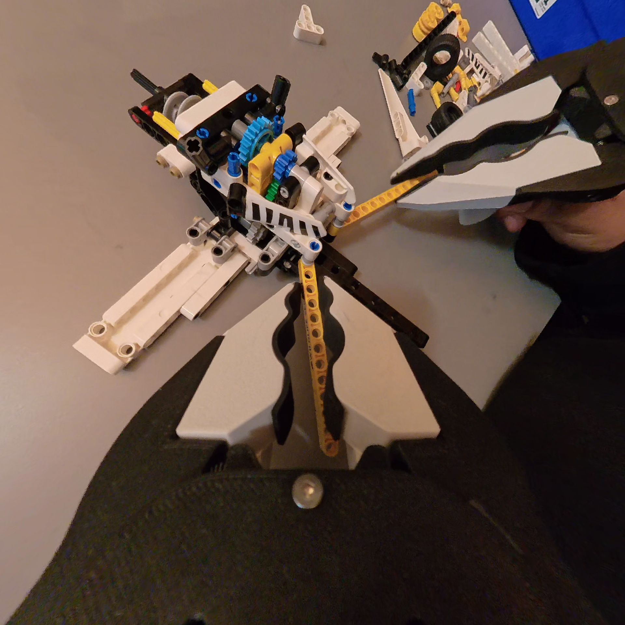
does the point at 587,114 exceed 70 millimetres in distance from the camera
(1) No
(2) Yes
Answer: 2
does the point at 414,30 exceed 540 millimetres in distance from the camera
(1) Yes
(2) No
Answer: 2
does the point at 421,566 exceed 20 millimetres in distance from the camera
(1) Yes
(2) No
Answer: 1
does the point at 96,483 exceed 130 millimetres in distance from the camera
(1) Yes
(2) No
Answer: 2
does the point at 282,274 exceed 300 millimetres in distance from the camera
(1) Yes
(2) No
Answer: 2
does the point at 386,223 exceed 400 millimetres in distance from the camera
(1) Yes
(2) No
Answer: 2
